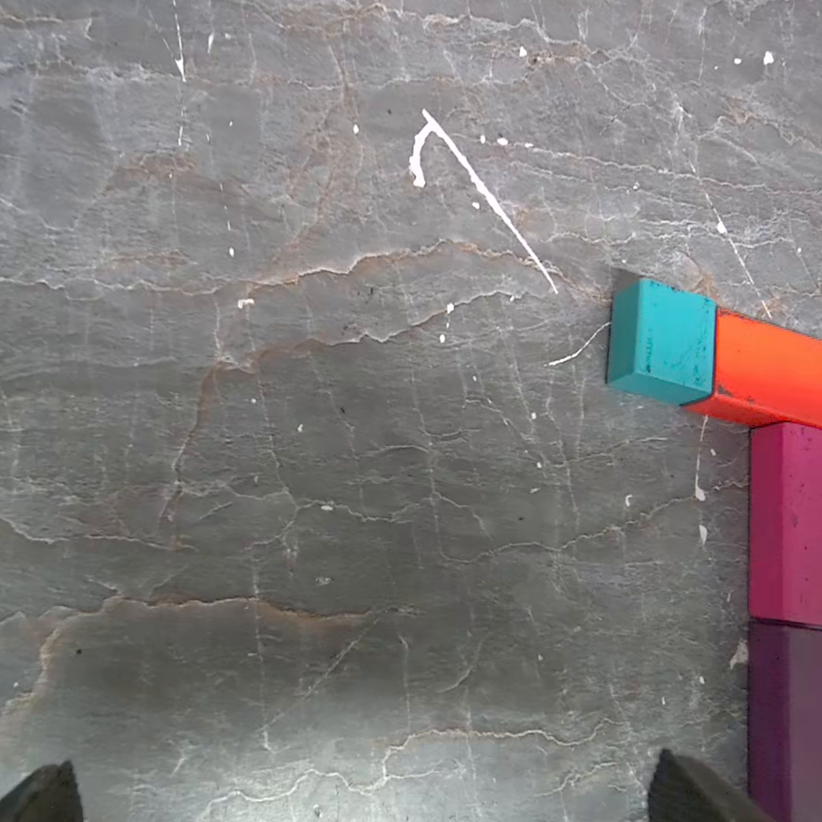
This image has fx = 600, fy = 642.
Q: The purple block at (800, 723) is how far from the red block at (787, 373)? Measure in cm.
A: 10.4
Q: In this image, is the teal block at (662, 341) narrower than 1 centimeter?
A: no
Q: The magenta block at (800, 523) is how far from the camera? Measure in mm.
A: 193
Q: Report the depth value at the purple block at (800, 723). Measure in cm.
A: 18.4
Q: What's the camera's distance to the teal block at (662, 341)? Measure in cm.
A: 18.9
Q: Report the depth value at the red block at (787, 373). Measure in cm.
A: 19.9
